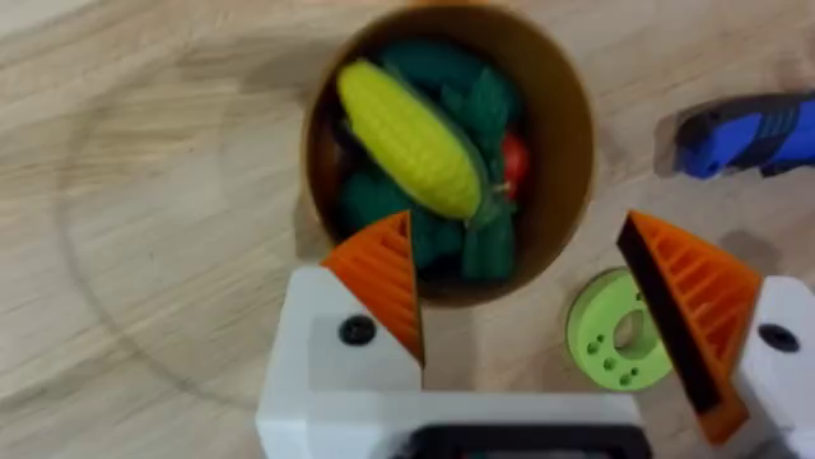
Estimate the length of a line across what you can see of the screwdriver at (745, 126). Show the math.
True span: about 5.1 cm
Edge pixels: (744, 97), (748, 169)
Apparent span = sqrt((748 - 744)^2 + (169 - 97)^2) = 72 px
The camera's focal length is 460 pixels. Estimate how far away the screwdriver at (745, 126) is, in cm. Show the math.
Distance from the camera = focal length * true span / apparent span = 460 * 5.1 / 72 = 32.6 cm
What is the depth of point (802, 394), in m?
0.102
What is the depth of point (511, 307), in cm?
34.7
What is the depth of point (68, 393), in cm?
30.0
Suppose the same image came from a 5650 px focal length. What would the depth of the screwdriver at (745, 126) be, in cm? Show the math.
Distance from the camera = focal length * true span / apparent span = 5650 * 5.1 / 72 = 400.2 cm
